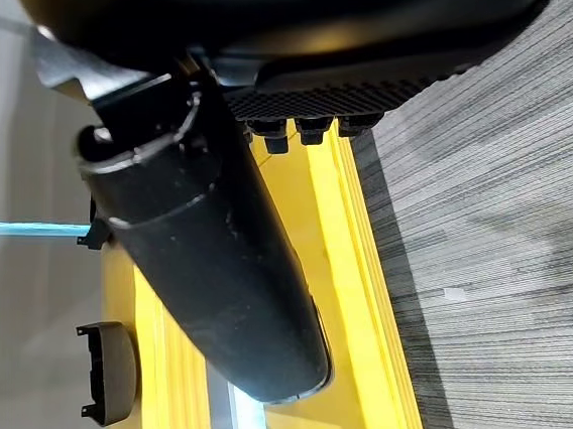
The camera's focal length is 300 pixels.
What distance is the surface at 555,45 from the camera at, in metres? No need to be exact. About 0.61 m
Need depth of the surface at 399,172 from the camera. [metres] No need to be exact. About 0.86 m
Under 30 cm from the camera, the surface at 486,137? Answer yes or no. No
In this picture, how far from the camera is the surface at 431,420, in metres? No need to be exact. About 0.73 m
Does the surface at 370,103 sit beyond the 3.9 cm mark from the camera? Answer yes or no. Yes
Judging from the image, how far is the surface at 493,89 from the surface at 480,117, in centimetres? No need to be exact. About 6 cm
